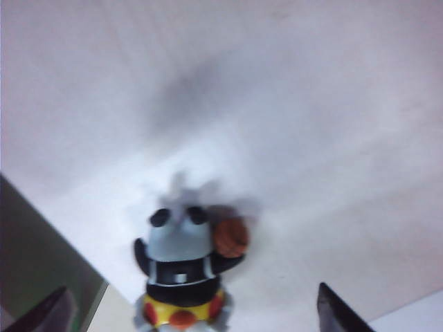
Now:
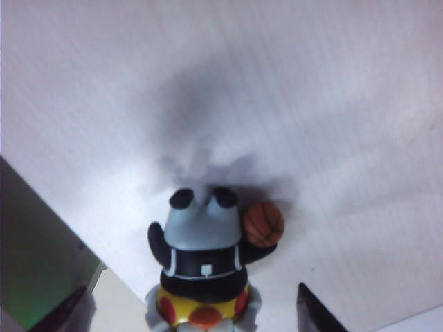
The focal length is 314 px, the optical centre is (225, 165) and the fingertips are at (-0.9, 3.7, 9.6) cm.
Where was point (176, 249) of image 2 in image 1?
[156, 261]
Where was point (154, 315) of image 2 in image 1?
[141, 318]
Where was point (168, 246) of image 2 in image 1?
[150, 259]
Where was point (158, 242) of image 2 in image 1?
[142, 255]
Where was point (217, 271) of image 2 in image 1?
[190, 279]
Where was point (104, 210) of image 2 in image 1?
[97, 228]
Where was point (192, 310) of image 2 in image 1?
[171, 313]
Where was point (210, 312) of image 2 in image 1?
[186, 315]
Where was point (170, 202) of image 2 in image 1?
[151, 221]
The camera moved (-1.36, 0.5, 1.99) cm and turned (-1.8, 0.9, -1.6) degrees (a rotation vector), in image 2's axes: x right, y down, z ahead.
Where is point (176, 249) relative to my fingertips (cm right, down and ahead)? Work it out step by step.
Same point in image 1: (156, 261)
Lens distortion: small
Without the rotation = (156, 261) rotated by (1.8, -0.9, 1.6) degrees = (149, 249)
Parallax in x = 149 - 176 = -27 px
Pixels from centre = 149 - 225 = -76 px
Depth = (focal length × move right - pixels from centre × move ahead) / parallax = (314 × (-1.36) - (-76) × 1.99) / (-27) = (-427.04 - (-151.24)) / (-27) = -275.8 / (-27) = 10.2 cm
Right of the camera = (x - centre x) × depth / focal length = (176 - 225) × 10.2 / 314 = -1.6 cm
Down from the camera = (y - centre y) × depth / focal length = (249 - 165) × 10.2 / 314 = 2.7 cm
From the fingertips = (right, down, depth) - fingertips = (-1.6, 2.7, 10.2) - (-0.9, 3.7, 9.6) = (-0.7, -1.0, 0.6) cm
Between the fingers? maybe
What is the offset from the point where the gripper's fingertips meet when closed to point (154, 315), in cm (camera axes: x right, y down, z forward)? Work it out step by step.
Same point in image 1: (141, 318)
Lens distortion: small
Without the rotation = (141, 318) rotated by (1.8, -0.9, 1.6) degrees = (133, 304)
Parallax in x = 133 - 154 = -21 px
Pixels from centre = 133 - 225 = -92 px
Depth = (focal length × move right - pixels from centre × move ahead) / parallax = (314 × (-1.36) - (-92) × 1.99) / (-21) = (-427.04 - (-183.08)) / (-21) = -243.96 / (-21) = 11.6 cm
Right of the camera = (x - centre x) × depth / focal length = (154 - 225) × 11.6 / 314 = -2.6 cm
Down from the camera = (y - centre y) × depth / focal length = (315 - 165) × 11.6 / 314 = 5.5 cm
From the fingertips = (right, down, depth) - fingertips = (-2.6, 5.5, 11.6) - (-0.9, 3.7, 9.6) = (-1.7, 1.8, 2.0) cm
Between the fingers? no
